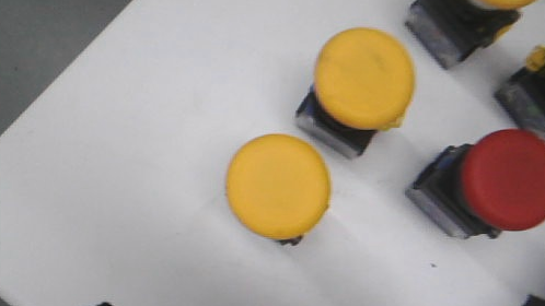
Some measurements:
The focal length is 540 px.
- After a left-right flip of the image, is the yellow button at (363, 77) to the left or right of the red button at (509, 173)?
- Right.
- If the image were mirrored left to right before planning, on which side, left or right, would the red button at (509, 173) appear?
- Left.
